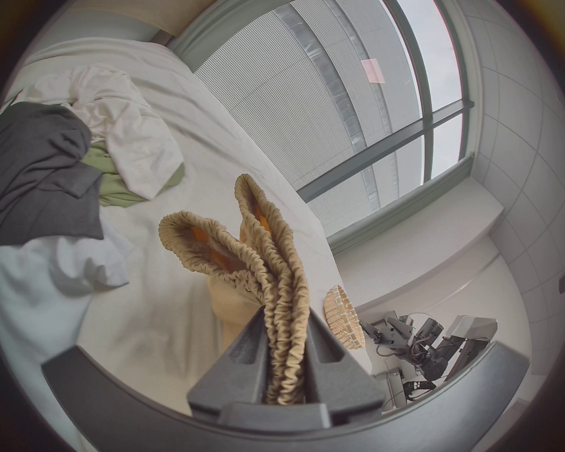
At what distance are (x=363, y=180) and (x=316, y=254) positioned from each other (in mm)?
1069

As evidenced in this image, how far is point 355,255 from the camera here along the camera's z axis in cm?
192.1

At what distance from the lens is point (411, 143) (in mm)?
1163

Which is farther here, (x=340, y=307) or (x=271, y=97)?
(x=271, y=97)

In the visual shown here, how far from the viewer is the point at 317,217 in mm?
1669

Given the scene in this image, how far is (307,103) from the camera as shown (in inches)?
36.55

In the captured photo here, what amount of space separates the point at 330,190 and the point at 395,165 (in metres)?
0.798

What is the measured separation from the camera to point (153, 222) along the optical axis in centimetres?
17.5

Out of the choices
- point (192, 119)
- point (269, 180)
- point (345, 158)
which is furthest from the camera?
point (345, 158)

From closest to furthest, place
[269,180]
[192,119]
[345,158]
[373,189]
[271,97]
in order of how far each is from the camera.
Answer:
[192,119] < [269,180] < [271,97] < [345,158] < [373,189]

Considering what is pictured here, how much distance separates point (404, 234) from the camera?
167.9cm

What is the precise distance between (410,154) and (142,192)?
2.046m

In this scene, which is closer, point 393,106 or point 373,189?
point 393,106

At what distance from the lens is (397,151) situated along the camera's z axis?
1210 millimetres

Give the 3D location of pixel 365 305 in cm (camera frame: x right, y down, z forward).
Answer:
(108.4, 102.3, 169.0)

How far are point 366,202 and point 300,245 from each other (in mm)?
1381

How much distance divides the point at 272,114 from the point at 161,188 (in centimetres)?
107.9

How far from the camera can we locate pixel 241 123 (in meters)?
0.960

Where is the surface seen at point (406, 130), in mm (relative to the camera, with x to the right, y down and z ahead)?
(1223, -940, 1078)

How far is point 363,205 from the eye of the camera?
1.642 meters

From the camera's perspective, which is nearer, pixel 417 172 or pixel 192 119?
pixel 192 119

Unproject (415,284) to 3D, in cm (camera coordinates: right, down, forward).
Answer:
(181.9, 79.5, 158.4)

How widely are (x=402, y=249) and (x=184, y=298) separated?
7.266 ft
